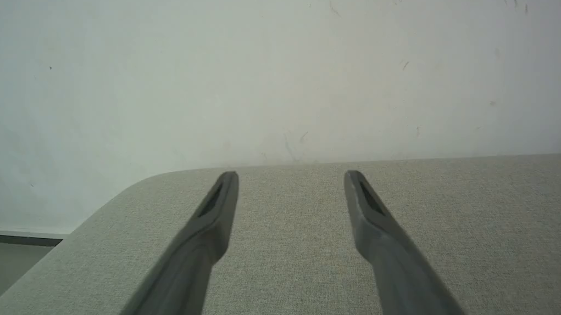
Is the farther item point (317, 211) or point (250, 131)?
point (250, 131)

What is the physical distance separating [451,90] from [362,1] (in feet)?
0.739

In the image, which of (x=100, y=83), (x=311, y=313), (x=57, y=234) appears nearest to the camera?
(x=311, y=313)

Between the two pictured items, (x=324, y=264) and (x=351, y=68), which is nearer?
(x=324, y=264)

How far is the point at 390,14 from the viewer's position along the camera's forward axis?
40.7 cm

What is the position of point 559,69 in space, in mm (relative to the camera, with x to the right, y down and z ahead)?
(465, -146, 387)

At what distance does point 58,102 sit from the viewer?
0.619m

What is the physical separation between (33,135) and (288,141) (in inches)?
25.19

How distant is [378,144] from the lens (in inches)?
21.16

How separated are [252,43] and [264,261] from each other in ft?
1.213

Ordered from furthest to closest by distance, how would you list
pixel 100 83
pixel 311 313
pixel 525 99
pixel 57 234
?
pixel 57 234, pixel 100 83, pixel 525 99, pixel 311 313

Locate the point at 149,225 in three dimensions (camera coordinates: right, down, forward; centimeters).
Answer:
(-17.6, 9.2, 37.9)

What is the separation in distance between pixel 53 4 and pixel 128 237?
18.92 inches

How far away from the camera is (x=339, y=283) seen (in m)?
0.227

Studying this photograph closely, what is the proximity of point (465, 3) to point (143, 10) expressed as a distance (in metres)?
0.545

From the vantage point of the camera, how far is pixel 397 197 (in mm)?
302

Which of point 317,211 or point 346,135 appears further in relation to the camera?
point 346,135

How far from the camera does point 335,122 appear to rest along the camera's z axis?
1.734ft

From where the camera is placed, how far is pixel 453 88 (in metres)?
0.447

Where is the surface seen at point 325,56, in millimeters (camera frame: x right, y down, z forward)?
(80, -180, 464)

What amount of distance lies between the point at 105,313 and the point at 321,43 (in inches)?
18.02

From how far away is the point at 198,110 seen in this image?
567mm

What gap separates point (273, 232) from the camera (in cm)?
30.5
